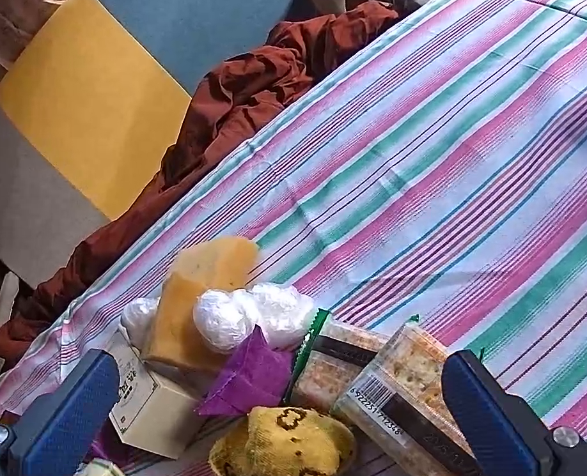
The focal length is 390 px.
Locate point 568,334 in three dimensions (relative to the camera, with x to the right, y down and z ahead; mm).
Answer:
(137, 48, 156)

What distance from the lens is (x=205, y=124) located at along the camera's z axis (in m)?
0.556

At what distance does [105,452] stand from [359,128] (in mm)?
356

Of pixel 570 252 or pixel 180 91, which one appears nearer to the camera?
pixel 570 252

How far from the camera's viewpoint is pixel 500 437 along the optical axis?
0.071 meters

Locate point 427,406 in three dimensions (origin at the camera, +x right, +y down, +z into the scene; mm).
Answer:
(56, 69, 145)

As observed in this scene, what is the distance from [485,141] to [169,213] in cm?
35.3

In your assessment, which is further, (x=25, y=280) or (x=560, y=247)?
(x=25, y=280)

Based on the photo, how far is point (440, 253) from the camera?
23.0 centimetres

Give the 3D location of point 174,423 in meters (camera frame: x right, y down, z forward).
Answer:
(-0.080, 0.126, 0.237)

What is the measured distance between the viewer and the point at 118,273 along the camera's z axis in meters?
0.452

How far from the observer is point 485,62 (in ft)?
0.971

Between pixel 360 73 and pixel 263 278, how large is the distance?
24.6 cm

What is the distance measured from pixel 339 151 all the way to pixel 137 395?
0.258m

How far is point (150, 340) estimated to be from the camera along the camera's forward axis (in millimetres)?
239

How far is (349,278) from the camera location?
0.261m

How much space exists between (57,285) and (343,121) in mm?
542

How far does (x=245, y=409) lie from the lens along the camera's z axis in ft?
0.640

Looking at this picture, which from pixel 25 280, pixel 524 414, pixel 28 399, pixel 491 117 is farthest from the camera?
pixel 25 280

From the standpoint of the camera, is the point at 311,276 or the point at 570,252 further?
the point at 311,276

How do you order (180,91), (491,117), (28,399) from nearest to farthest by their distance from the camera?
(491,117), (28,399), (180,91)

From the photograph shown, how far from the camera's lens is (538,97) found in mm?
244

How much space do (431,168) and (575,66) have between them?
159mm
